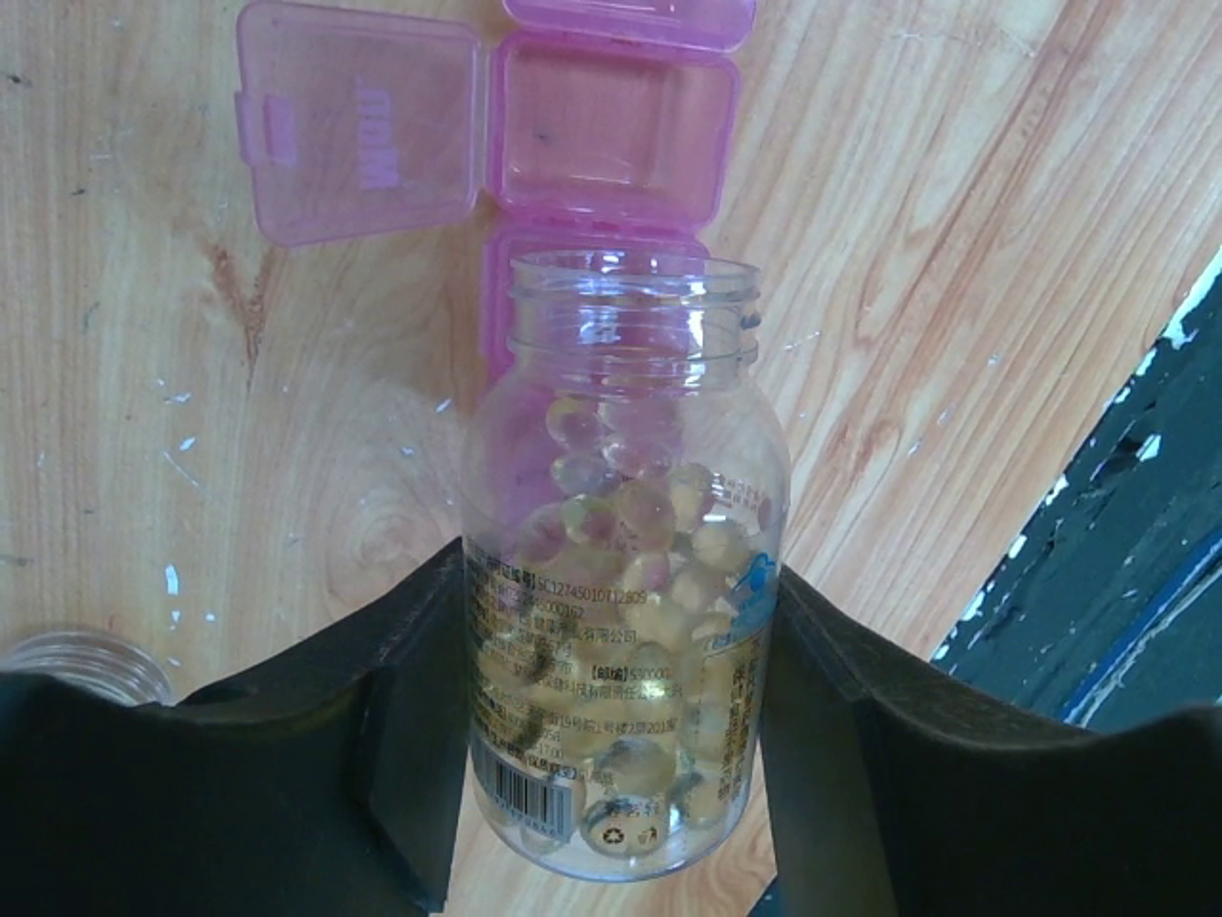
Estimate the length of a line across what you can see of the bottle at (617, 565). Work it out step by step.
Physical size ≈ 4.8 cm
Edges: (466, 565), (778, 565)
Size in pixels = 778 - 466 = 312 px
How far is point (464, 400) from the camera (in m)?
0.163
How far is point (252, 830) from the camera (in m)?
0.058
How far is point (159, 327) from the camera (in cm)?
14.5
